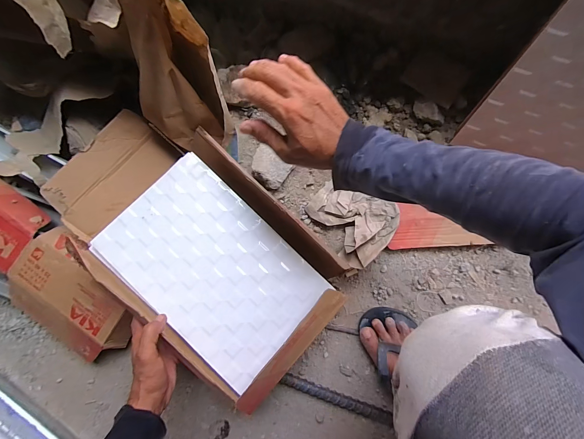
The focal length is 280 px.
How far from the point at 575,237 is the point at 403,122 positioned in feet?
1.455

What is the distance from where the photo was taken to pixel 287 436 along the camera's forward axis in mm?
563

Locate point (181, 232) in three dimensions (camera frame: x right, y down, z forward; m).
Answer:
(-0.212, 0.025, 0.532)

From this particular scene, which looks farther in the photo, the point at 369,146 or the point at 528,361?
the point at 369,146

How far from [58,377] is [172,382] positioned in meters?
0.403

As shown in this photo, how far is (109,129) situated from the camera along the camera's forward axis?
0.570m

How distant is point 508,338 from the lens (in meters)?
0.161

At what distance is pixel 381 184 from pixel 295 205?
0.316 metres

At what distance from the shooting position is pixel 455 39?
545 mm

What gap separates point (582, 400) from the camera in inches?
5.25

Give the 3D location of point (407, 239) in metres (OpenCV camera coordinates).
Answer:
(0.232, 0.040, 0.557)

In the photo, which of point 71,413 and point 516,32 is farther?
point 71,413

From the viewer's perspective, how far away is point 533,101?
0.452 meters

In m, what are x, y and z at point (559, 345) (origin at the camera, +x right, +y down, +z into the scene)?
(0.157, 0.074, 0.162)

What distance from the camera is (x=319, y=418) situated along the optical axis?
0.556 m

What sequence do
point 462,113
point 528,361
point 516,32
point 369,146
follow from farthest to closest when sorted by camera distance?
1. point 462,113
2. point 516,32
3. point 369,146
4. point 528,361

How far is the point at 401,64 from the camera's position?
59.5 cm

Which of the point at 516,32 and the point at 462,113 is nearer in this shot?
the point at 516,32

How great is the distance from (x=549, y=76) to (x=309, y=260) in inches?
18.76

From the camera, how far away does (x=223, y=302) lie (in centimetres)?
51.2

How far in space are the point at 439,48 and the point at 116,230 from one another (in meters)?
0.739

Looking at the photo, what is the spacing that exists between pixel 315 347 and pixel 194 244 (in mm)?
325

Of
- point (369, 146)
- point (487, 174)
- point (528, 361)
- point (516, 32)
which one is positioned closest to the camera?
point (528, 361)
